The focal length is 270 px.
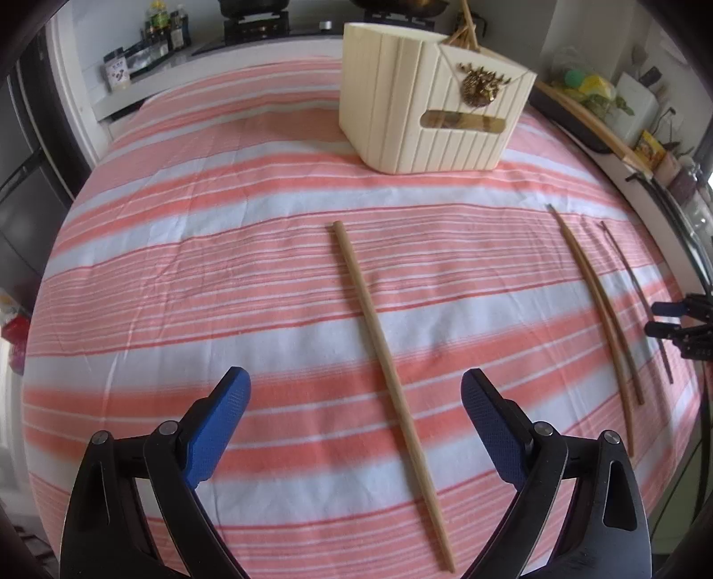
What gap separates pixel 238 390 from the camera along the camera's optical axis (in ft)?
0.325

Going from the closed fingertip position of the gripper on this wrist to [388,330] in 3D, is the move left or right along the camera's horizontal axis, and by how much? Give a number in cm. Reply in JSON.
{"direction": "right", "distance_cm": 2.0}

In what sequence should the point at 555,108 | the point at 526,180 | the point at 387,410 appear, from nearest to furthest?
the point at 387,410, the point at 526,180, the point at 555,108

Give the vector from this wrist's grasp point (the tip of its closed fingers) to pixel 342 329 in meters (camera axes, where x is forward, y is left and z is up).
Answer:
(0.023, 0.006, 0.015)

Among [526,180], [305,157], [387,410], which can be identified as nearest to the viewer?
[387,410]

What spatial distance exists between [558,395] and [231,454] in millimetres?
203

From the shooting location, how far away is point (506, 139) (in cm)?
21.4

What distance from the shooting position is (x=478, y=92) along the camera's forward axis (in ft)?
0.521

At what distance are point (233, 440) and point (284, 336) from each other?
0.213ft

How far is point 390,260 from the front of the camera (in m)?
0.179

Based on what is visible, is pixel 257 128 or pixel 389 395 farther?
pixel 257 128

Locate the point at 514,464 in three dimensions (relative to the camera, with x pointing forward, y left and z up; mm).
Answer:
(60, -48, -51)

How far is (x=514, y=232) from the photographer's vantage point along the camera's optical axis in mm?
206

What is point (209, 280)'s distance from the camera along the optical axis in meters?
0.161

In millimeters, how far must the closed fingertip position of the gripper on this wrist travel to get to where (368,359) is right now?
18

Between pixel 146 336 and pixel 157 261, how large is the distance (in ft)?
0.193

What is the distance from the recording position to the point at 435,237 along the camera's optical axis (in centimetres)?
19.1

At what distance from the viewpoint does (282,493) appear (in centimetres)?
10.8

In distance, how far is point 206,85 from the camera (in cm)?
35.1

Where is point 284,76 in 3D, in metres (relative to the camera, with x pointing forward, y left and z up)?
(0.359, 0.121, 0.382)

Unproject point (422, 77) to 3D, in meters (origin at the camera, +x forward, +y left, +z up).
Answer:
(0.145, -0.048, 0.153)

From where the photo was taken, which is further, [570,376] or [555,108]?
[555,108]

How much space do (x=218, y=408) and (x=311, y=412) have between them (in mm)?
60

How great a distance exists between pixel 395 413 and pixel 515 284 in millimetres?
129

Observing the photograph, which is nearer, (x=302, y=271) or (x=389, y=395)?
(x=389, y=395)

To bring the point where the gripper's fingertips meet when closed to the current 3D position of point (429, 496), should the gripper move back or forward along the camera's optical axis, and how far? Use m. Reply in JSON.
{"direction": "back", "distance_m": 0.020}

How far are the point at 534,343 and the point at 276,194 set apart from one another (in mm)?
219
